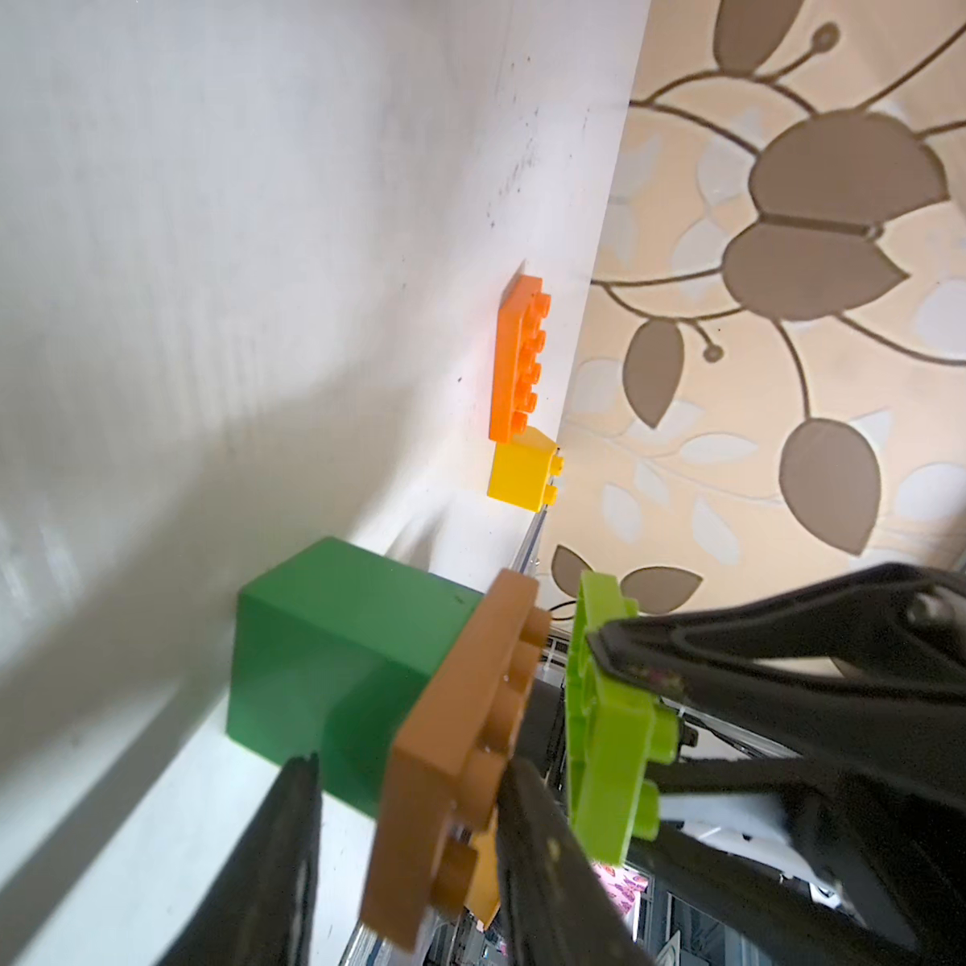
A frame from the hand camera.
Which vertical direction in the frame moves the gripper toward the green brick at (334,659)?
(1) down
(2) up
2

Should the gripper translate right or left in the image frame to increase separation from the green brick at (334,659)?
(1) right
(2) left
1

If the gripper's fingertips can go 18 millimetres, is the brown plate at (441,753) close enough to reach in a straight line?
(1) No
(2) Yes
1

